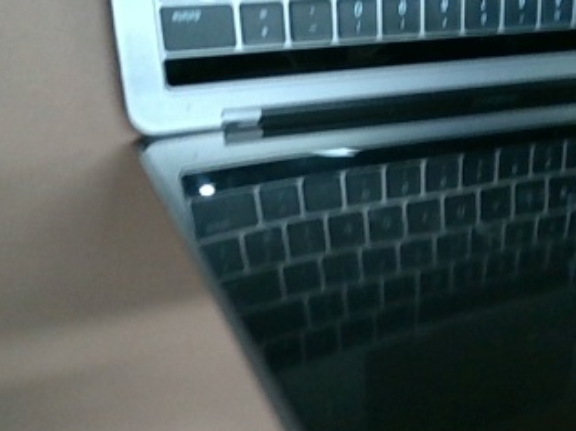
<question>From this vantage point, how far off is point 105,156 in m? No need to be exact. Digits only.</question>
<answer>0.27</answer>
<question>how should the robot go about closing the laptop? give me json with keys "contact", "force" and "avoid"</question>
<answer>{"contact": "outer edge of the lid, away from the hinge", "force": "gentle and steady", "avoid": "pressing on the glass or leaving anything on the keys"}</answer>
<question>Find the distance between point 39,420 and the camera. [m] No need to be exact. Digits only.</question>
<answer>0.29</answer>
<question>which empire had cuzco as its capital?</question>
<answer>the inca empire</answer>
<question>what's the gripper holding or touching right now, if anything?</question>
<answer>no gripper fingers are in view, and nothing can be seen being held or touched.</answer>
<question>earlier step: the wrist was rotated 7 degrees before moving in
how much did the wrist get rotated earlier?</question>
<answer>7 degrees</answer>
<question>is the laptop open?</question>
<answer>yes, it's open</answer>
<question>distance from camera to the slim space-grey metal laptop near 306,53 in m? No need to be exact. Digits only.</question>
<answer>0.27</answer>
